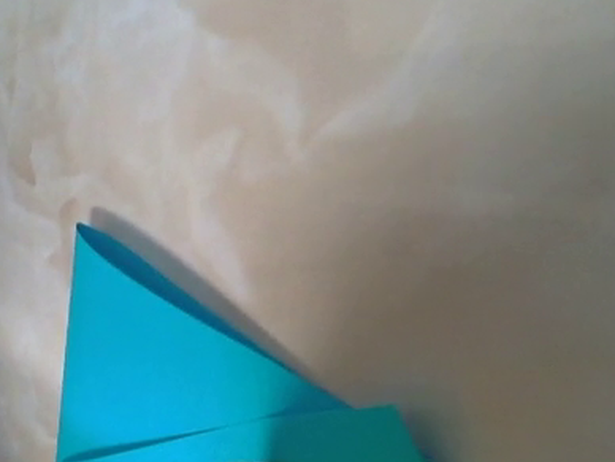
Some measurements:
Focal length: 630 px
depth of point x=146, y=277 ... 10.8 centimeters
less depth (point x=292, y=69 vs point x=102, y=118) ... point x=292, y=69
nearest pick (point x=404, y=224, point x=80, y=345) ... point x=404, y=224
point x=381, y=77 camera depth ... 7.5 centimeters
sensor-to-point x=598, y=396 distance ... 6.2 centimeters
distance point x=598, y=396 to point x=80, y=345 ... 9.6 centimeters
